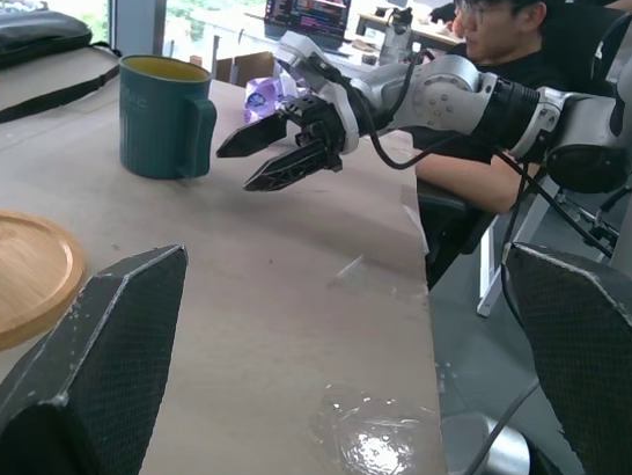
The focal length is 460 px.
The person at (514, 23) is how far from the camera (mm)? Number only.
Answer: 852
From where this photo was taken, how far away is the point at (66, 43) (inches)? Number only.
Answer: 24.2
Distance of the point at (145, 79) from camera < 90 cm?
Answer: Yes.
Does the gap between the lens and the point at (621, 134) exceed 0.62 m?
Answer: No.
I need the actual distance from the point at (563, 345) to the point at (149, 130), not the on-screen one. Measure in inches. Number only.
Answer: 15.0
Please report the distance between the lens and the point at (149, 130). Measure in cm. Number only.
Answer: 39.1
